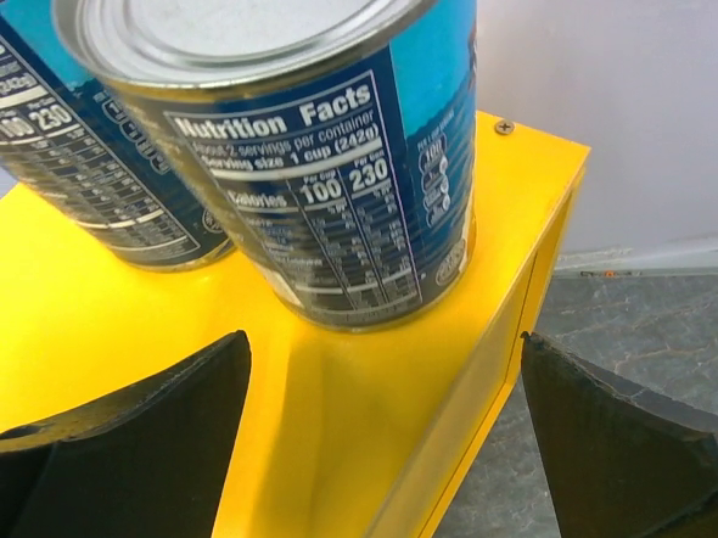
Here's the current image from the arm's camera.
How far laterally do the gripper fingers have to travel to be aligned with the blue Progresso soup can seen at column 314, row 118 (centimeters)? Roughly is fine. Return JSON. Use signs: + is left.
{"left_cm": 1}
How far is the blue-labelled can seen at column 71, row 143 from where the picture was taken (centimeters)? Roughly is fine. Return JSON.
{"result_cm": 13}
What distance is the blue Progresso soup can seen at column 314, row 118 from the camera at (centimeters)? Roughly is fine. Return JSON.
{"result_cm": 8}
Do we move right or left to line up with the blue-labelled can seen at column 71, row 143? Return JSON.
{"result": "left"}
